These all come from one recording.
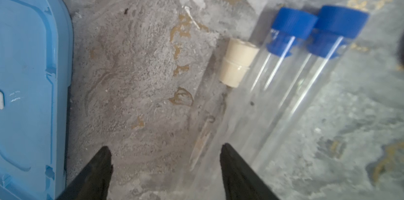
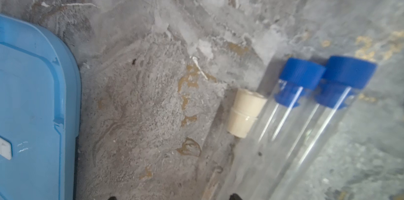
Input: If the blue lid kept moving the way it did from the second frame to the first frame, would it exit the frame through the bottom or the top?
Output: The top.
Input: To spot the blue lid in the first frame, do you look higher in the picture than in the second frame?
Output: Yes.
